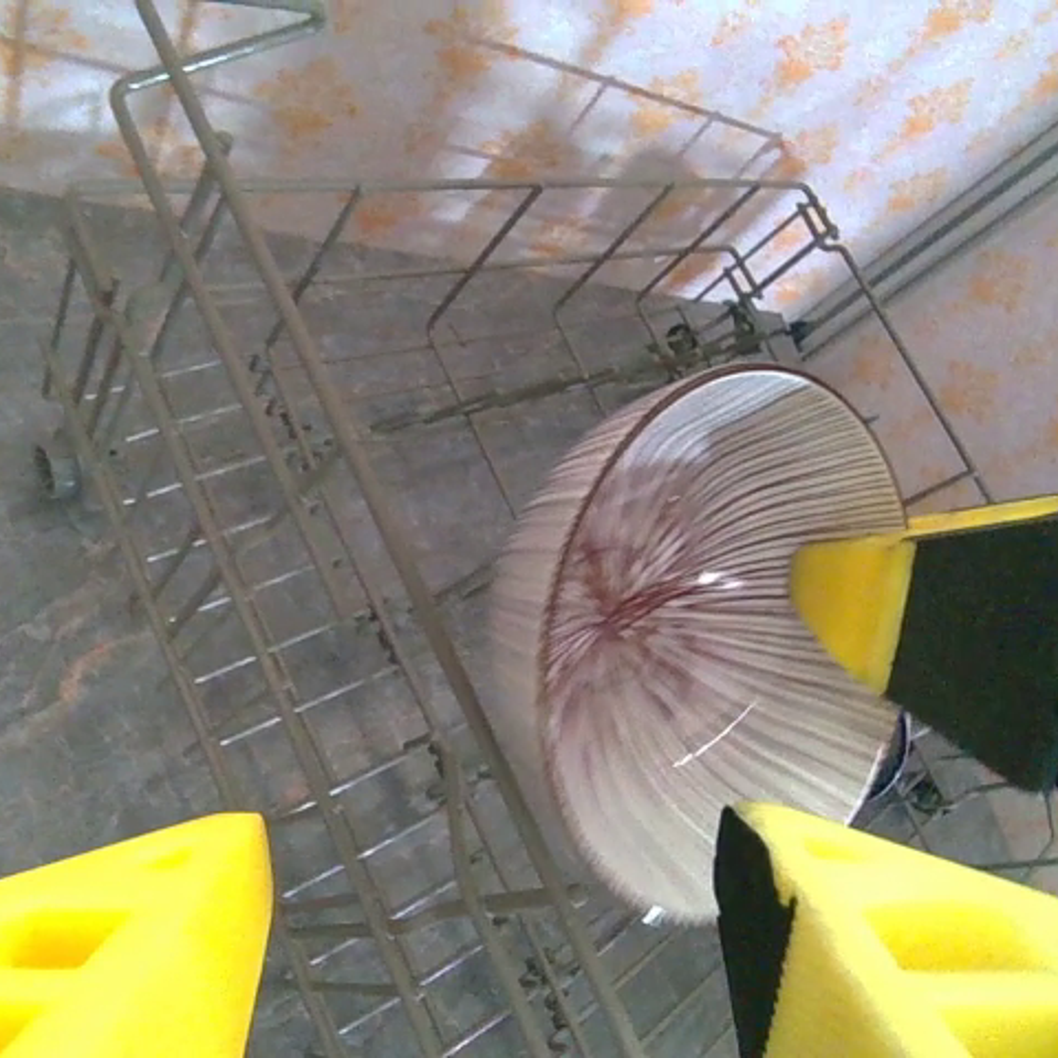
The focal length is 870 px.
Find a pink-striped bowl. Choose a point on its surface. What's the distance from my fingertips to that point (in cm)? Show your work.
Where the fingertips would meet: pixel (492, 852), depth ≈ 9.4 cm
Pink-striped bowl: pixel (724, 483), depth ≈ 20.2 cm
Forward = object depth - fingertip depth = 20.2 - 9.4 = 10.8 cm
Right of the fingertips ≈ 5.5 cm
Down from the fingertips ≈ -4.6 cm
Total distance = √(forward² + right² + down²) = √(10.8² + 5.5² + (-4.6)²) = 13.0 cm
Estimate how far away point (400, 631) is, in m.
0.476
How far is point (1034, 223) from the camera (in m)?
0.701
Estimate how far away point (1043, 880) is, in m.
0.699
